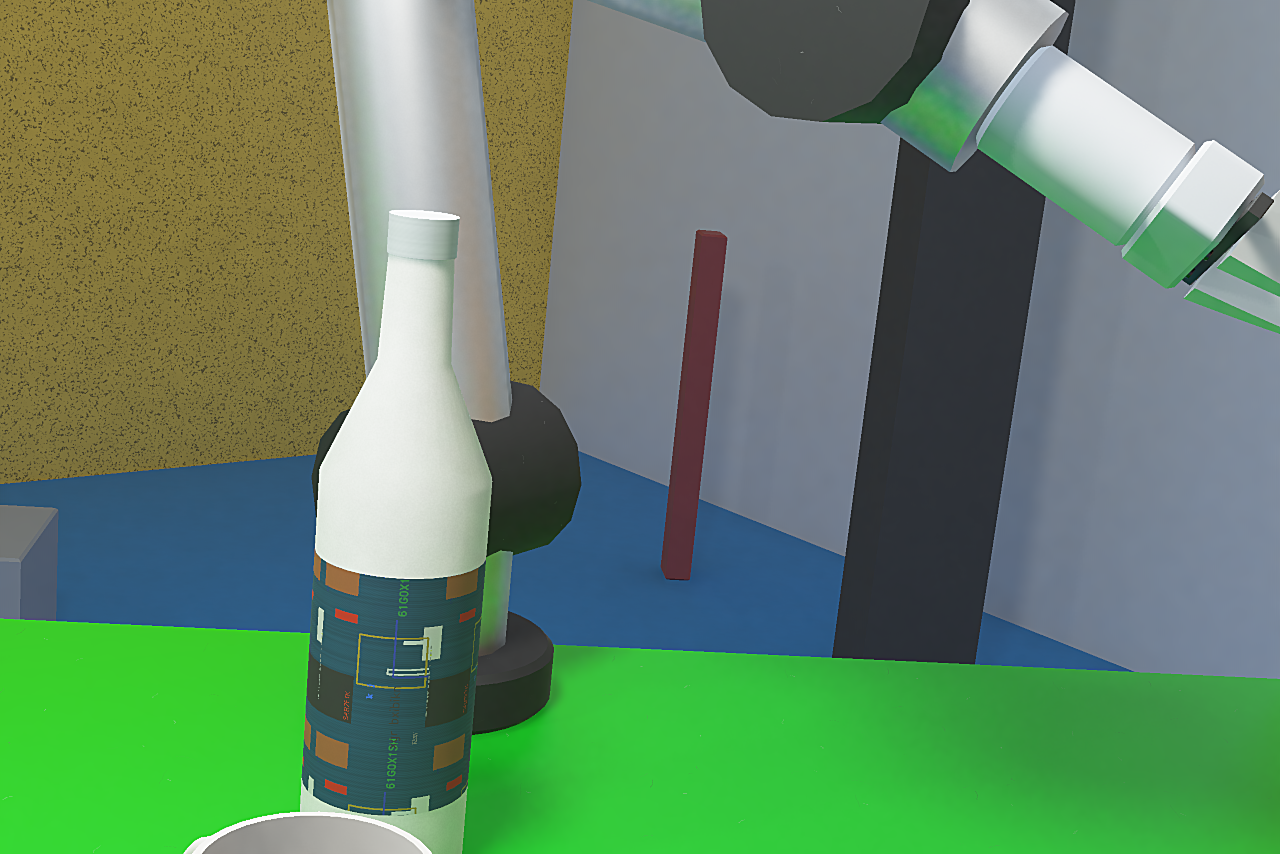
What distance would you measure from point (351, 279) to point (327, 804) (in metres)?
3.310

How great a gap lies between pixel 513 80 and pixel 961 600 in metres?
1.963

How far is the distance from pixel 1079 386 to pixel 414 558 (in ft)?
8.530

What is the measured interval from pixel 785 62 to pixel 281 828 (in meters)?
0.354

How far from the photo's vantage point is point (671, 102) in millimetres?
3952

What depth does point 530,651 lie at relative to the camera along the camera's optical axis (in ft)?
3.193

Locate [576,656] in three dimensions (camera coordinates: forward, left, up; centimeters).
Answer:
(107.0, 4.0, -14.5)

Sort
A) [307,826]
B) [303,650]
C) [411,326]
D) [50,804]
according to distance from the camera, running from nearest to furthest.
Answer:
[307,826]
[411,326]
[50,804]
[303,650]

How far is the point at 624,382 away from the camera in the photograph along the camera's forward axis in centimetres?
415.7

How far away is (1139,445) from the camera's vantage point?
306.3 cm

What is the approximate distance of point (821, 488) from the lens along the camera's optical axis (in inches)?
144.68

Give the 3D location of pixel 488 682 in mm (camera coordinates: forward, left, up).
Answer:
(930, 83, -140)

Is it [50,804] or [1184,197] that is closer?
[1184,197]

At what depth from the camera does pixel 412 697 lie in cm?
73.6

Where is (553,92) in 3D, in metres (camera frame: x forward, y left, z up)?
(4.227, 0.216, 0.835)

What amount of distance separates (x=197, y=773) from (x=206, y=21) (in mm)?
3012

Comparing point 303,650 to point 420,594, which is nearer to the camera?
point 420,594

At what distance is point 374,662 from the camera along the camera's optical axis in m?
0.730

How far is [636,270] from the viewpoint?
409.2cm

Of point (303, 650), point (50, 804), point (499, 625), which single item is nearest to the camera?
point (50, 804)

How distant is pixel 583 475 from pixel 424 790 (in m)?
3.332

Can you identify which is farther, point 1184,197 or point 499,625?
point 499,625

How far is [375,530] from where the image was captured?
717 mm
